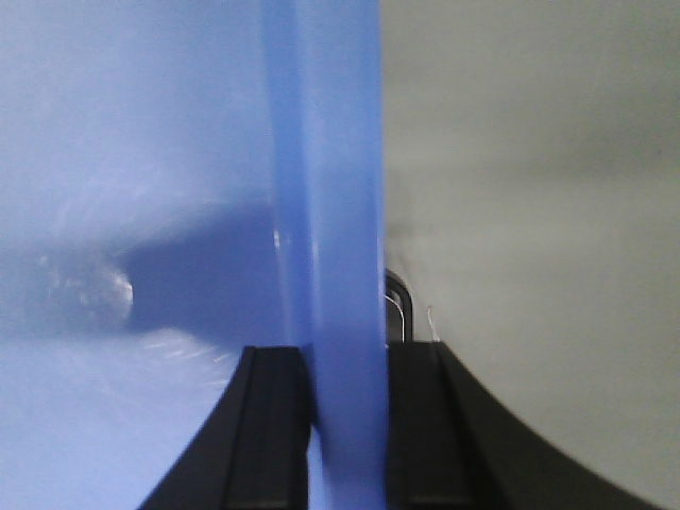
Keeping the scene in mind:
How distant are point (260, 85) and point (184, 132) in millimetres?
23

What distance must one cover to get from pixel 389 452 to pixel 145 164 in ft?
0.313

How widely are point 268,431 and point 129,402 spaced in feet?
0.284

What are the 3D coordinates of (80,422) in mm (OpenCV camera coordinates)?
(-74, 53, 153)

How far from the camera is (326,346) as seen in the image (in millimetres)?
100

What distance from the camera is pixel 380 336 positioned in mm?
100

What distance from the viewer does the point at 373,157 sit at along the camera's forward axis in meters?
0.098

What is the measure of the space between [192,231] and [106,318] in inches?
1.37

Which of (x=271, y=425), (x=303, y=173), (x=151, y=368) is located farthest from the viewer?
(x=151, y=368)

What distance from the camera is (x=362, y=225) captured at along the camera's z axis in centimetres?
10.0

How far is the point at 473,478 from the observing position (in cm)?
7.3

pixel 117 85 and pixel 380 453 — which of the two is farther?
pixel 117 85

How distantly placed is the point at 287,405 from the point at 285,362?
0.012m

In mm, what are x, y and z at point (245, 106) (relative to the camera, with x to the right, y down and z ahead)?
(-24, -34, 138)

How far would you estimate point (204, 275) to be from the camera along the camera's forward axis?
5.75 inches

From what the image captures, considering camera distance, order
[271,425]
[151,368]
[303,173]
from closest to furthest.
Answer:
[271,425], [303,173], [151,368]

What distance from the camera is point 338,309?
0.100 m

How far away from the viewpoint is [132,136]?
138 millimetres

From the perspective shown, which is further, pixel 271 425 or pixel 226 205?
pixel 226 205

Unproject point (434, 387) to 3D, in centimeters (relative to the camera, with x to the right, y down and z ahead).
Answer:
(1.7, 2.6, 9.3)

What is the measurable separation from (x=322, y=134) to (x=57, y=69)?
8.3 cm

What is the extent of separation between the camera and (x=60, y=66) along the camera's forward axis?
0.136 metres

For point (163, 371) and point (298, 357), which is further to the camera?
point (163, 371)
